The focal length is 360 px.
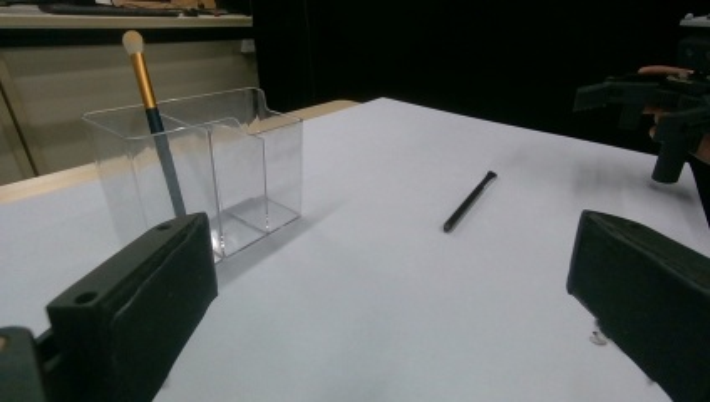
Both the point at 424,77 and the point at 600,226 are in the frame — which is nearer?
the point at 600,226

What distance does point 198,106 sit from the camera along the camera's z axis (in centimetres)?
26.5

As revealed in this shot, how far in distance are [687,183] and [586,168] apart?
0.110 meters

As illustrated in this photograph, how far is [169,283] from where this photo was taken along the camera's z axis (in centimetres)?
6.9

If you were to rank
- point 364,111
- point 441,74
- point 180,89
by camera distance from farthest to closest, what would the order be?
1. point 180,89
2. point 441,74
3. point 364,111

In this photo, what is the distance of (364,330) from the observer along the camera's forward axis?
21.4cm

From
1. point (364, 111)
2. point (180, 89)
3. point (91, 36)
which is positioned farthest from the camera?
point (180, 89)

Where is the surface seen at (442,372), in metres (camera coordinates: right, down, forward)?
(0.047, 0.092, 0.193)

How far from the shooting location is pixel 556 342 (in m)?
0.217

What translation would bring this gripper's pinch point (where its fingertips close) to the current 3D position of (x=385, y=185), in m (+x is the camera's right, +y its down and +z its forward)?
(0.023, -0.024, 0.274)

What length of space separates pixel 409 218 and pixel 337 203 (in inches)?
2.72

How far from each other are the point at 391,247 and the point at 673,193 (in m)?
0.365

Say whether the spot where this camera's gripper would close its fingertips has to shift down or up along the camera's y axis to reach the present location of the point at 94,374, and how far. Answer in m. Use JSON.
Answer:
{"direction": "down", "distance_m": 0.019}

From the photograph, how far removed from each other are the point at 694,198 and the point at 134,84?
1.672 metres

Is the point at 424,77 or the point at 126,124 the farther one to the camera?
the point at 424,77

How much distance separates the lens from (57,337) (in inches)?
2.05

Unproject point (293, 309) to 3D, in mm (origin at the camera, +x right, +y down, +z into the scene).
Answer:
(-38, 67, 225)

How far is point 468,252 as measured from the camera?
29.1 centimetres

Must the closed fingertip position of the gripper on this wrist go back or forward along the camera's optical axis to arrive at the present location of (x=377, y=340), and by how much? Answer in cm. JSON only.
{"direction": "forward", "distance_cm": 9.5}

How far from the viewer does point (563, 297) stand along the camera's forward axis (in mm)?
252

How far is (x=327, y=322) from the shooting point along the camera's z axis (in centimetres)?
21.7

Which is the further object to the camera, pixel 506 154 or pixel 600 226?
pixel 506 154

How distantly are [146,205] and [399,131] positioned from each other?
40.7 centimetres

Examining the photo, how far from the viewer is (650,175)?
0.459 metres

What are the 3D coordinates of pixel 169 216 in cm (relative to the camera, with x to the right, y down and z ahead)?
(-10.8, 0.9, 21.1)

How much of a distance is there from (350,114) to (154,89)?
1.244 metres

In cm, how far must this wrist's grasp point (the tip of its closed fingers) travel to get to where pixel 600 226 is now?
5.6
